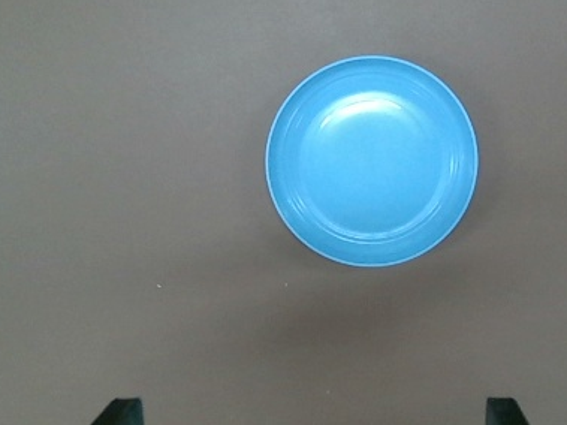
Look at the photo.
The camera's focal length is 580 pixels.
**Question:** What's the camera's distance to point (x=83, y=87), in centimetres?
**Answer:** 56.8

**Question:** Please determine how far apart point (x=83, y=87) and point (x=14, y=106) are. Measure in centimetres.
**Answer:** 6.8

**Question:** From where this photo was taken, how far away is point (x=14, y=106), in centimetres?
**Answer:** 57.7

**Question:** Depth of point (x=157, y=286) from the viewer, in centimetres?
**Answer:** 59.6

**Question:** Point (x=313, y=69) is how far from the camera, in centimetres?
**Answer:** 54.6

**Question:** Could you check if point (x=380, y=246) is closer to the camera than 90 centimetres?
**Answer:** Yep

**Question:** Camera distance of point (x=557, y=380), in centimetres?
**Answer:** 57.8

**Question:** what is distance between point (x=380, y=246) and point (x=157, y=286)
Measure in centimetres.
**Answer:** 22.5

